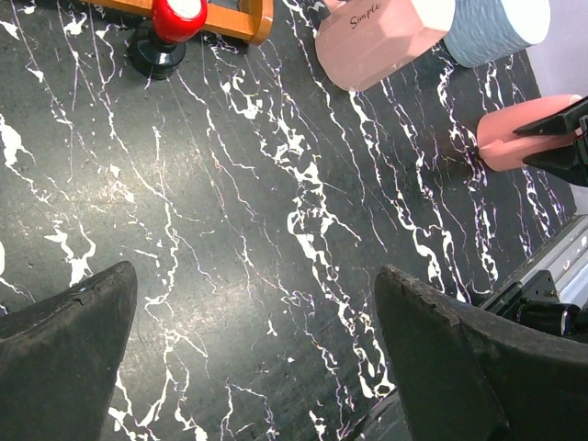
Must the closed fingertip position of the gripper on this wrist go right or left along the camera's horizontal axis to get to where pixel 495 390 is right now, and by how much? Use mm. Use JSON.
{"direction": "right", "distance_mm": 52}

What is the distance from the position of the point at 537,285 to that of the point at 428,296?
22.61 inches

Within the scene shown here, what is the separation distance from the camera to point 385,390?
0.415m

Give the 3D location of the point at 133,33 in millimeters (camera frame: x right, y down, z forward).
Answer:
(-121, -141, 290)

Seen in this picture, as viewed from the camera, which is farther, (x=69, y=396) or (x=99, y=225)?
(x=99, y=225)

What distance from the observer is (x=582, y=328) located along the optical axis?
472mm

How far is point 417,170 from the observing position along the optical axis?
1.566ft

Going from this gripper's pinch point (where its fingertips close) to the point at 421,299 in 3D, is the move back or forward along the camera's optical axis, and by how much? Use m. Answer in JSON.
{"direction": "back", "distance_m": 0.038}

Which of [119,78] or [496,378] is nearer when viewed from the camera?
[496,378]

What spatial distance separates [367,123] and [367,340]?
0.229m

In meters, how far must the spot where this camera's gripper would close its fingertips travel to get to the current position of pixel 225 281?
0.186

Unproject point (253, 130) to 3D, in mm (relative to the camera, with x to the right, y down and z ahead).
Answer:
(-37, -81, 357)

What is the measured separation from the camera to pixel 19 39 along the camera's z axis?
0.847ft

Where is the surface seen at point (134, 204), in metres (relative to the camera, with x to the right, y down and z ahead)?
(-0.121, -0.012, 0.291)

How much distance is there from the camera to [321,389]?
0.369m

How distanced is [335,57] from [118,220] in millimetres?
257

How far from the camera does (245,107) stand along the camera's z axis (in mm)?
355

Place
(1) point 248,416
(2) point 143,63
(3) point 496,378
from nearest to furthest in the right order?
1. (3) point 496,378
2. (2) point 143,63
3. (1) point 248,416

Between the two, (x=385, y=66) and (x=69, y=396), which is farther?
(x=385, y=66)

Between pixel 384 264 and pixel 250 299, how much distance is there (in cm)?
16.4

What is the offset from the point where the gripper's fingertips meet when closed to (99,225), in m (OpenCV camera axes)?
(-0.126, -0.016, 0.128)

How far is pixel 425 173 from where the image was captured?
0.485 meters

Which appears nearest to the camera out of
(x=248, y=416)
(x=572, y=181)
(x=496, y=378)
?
(x=496, y=378)

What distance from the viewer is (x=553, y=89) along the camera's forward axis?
0.667m

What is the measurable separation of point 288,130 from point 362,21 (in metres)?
0.114

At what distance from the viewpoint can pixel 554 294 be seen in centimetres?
61.1

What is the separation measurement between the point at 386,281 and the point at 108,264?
21.6 cm
